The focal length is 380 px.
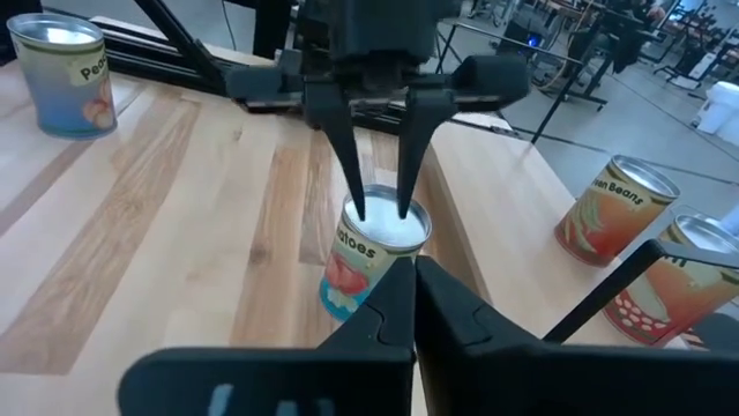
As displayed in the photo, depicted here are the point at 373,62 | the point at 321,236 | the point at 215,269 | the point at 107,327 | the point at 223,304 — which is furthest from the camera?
the point at 321,236

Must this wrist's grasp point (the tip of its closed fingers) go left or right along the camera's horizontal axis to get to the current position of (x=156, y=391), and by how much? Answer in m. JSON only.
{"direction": "left", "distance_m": 0.031}

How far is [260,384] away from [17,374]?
28.3cm

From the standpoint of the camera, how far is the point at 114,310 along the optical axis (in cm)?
26.3

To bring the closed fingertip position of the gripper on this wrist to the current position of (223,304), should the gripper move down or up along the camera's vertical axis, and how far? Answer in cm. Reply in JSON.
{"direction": "down", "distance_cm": 5.4}

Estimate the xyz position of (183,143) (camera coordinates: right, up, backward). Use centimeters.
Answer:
(-21.7, 7.7, -42.5)

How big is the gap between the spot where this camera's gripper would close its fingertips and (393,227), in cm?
15.5

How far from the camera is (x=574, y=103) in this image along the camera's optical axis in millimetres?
3847

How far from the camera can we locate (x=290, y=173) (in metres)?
0.441

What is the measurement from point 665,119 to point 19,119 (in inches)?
214.84

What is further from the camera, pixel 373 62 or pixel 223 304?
pixel 223 304

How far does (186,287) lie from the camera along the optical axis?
0.293m

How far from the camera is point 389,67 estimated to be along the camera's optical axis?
0.224m

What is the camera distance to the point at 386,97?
9.62 inches

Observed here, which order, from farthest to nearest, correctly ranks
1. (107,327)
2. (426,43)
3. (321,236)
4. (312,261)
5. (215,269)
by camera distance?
(321,236), (312,261), (215,269), (107,327), (426,43)

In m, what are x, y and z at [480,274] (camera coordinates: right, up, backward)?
(0.098, -0.057, -0.340)

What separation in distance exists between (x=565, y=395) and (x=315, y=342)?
0.276 metres

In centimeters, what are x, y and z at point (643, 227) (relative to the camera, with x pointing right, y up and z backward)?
(26.2, -1.5, -36.0)

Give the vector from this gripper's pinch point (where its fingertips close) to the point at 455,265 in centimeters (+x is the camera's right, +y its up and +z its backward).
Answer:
(7.8, -3.9, -29.3)

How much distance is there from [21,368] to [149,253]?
0.346 feet

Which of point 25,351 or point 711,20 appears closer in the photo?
point 25,351

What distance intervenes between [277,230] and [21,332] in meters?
0.193

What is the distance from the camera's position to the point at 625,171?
0.349 m

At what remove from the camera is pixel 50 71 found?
13.07 inches

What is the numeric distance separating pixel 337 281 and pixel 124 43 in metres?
0.491

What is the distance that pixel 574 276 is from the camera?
0.375 metres
